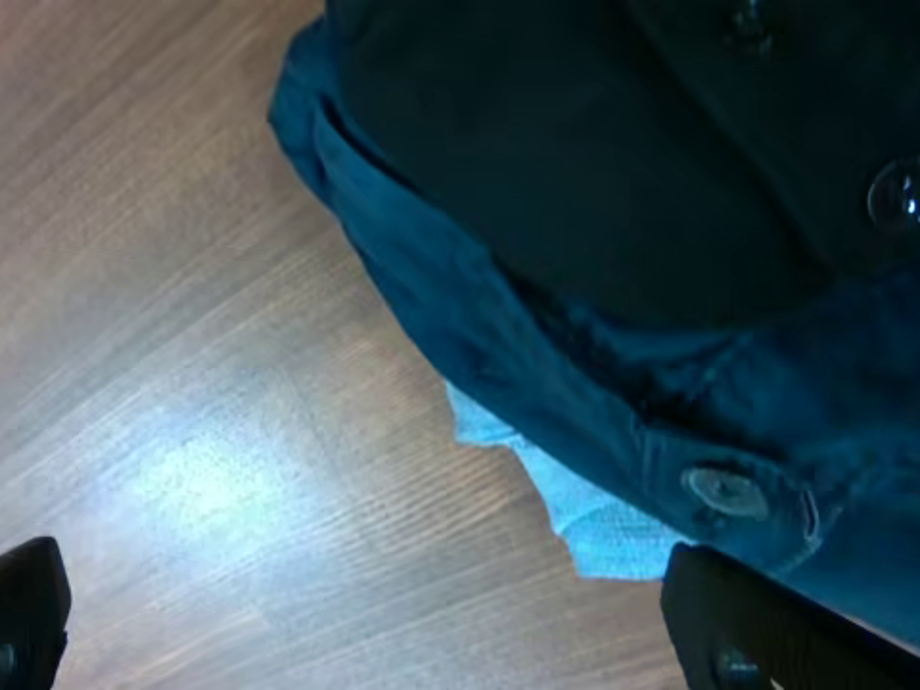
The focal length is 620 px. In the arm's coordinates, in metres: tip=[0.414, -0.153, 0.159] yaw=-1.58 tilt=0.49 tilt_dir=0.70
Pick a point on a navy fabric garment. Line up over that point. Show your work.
Navy fabric garment: at (792, 434)
Spot straight below the gripper: (496, 429)
Offset right in the picture ≈ 0.069 m
Offset up in the picture ≈ 0.015 m
Picture right, in the arm's axes = (cos(yaw), sin(yaw)) = (cos(-1.58), sin(-1.58)) = (-0.009, -1.000)
Picture up, in the arm's axes = (-sin(yaw), cos(yaw)) = (1.000, -0.009)
Move = offset right × picture right + offset up × picture up = 0.069 × (-0.009, -1.000) + 0.015 × (1.000, -0.009) = (0.014, -0.069) m
Target = tip + move = (0.414, -0.153) + (0.014, -0.069) = (0.428, -0.222) m
Distance to move = √(0.014² + (-0.069)²) = 0.070 m
Already lined up (within 0.02 m)? 0.070 ≥ 0.02, so no
